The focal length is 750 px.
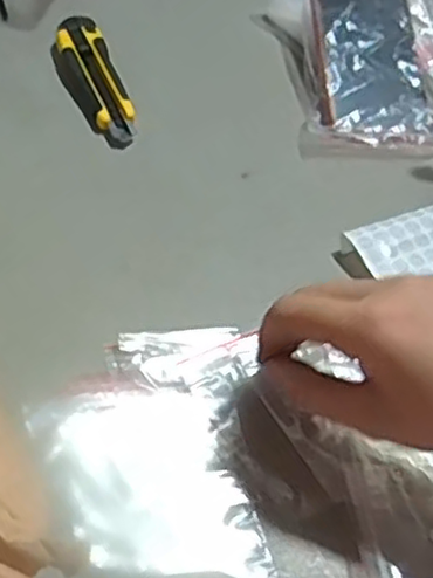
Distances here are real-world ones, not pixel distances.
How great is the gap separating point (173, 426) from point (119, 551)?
0.253 feet

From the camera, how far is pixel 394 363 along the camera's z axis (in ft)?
1.114

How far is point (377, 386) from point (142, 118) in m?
0.321

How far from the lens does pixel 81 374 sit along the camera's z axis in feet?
1.381

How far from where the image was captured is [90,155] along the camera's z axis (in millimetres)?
562

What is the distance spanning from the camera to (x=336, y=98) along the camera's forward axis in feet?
1.997

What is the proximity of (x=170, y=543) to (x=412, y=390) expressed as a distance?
135 millimetres

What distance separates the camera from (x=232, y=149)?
1.900 ft

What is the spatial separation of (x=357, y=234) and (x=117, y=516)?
9.78 inches

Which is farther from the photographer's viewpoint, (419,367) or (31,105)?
(31,105)

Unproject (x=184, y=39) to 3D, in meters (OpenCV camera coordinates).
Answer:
(-0.031, -0.212, 0.668)

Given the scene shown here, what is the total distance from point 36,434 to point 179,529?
0.092 m

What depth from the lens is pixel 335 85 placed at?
61.1 centimetres

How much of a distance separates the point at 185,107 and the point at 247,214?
119 mm

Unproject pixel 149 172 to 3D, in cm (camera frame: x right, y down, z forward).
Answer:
(-5.1, -8.4, 55.4)

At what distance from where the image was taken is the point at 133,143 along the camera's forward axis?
0.573 meters

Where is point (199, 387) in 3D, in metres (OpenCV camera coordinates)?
(-0.010, 0.056, 0.418)

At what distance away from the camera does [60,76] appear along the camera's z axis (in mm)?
618

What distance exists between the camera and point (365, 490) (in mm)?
393
